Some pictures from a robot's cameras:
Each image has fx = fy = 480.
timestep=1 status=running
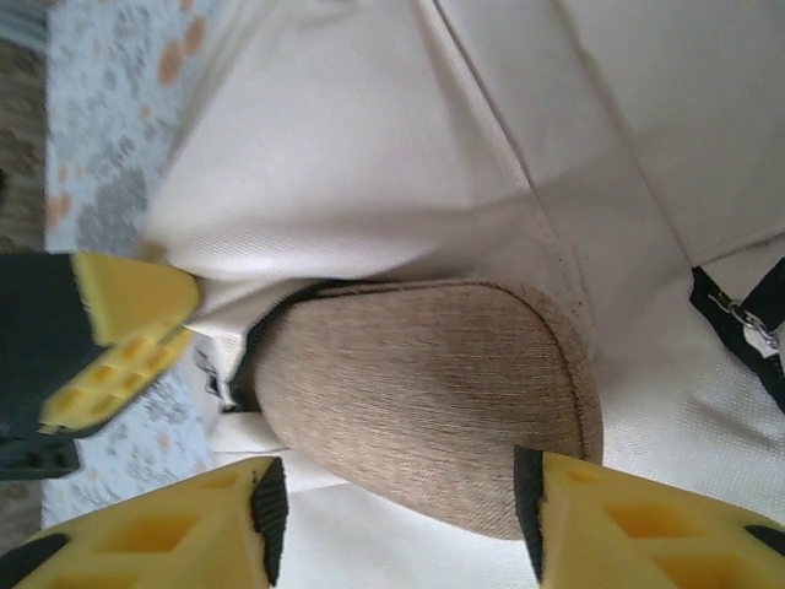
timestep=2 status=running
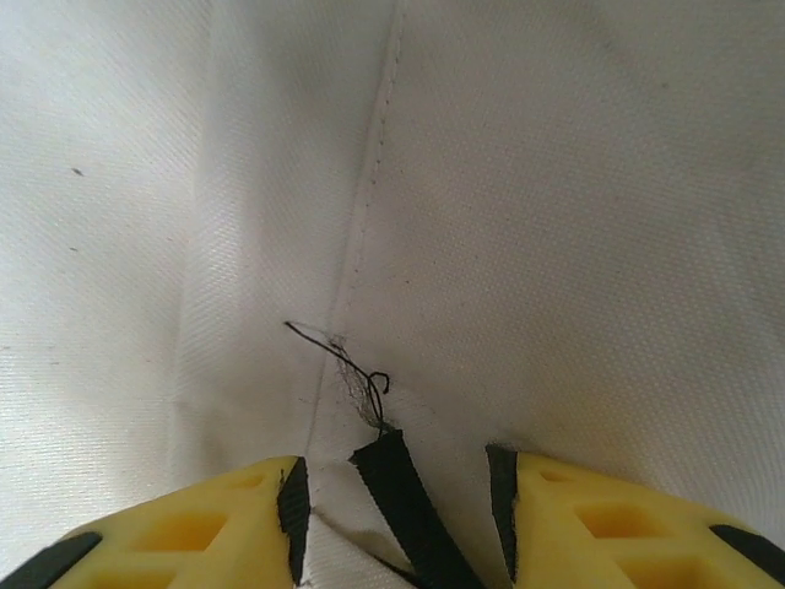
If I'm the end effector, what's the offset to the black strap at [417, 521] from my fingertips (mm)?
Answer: 3 mm right; 11 mm down; 1 mm back.
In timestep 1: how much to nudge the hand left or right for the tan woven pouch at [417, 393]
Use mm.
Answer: 5 mm right.
